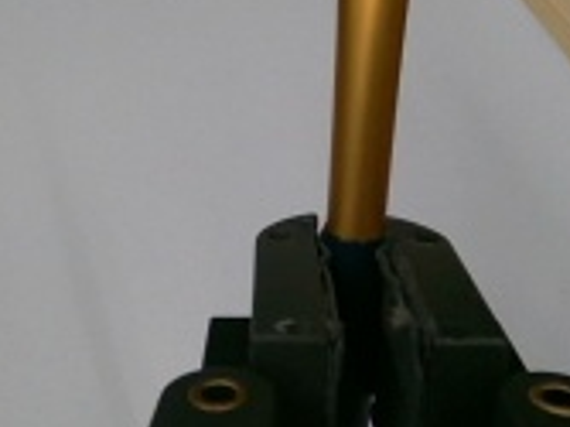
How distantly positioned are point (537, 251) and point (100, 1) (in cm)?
21.1

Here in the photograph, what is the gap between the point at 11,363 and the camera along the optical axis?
24.5cm

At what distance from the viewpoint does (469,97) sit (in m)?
0.30

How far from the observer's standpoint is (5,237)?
0.885ft

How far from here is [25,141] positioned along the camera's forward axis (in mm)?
290

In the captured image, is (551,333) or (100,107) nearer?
(551,333)

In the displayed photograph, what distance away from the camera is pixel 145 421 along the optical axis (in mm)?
235

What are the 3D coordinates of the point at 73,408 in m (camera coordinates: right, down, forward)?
(-0.068, 0.063, 0.238)

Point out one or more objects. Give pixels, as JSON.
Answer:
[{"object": "brush", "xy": [370, 32]}]

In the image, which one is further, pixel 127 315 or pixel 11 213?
pixel 11 213

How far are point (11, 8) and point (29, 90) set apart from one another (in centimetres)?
4.9

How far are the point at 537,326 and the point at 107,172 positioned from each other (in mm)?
166

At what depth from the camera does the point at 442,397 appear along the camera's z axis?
0.238 feet

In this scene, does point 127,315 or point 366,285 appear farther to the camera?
point 127,315

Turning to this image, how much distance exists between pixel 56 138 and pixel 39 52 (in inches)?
1.83

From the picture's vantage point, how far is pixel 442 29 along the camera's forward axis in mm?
320

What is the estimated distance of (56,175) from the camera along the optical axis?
282 mm

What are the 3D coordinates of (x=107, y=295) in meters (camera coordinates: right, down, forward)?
(-0.062, 0.029, 0.258)
